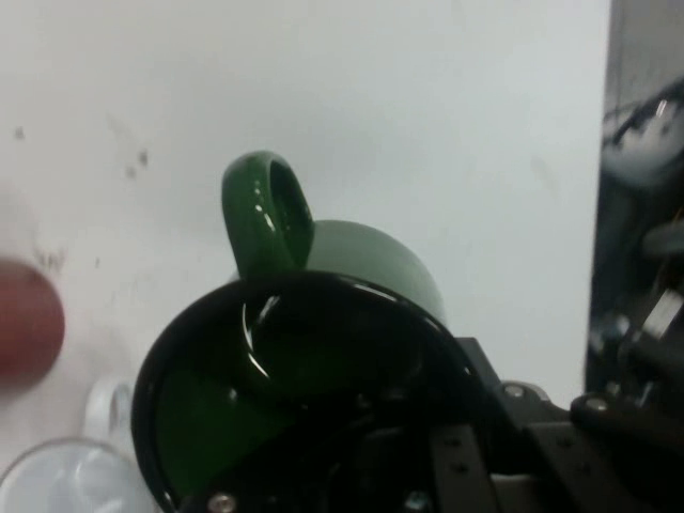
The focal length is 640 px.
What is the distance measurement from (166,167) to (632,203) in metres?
0.546

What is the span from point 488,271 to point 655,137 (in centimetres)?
45.7

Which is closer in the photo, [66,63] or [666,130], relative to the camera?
[66,63]

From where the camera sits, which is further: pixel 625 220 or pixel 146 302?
pixel 625 220

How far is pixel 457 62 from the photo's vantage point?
1.309 ft

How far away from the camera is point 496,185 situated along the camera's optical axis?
0.393 meters

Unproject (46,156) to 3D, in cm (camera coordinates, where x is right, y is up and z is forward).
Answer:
(-18.6, 6.2, 41.0)

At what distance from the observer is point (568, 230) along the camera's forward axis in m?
0.388

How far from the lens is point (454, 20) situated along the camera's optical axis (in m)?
0.403

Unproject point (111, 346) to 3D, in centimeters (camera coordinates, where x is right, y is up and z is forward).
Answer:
(-14.2, -5.6, 40.0)

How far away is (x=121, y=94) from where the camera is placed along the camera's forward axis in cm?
41.1

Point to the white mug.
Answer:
(53, 477)

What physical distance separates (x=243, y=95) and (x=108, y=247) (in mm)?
126

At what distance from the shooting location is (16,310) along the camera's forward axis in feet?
1.149

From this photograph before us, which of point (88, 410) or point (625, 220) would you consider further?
point (625, 220)

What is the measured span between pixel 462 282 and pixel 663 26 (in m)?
0.757

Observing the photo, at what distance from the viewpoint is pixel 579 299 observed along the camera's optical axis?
0.386 m

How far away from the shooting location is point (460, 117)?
39.7 cm
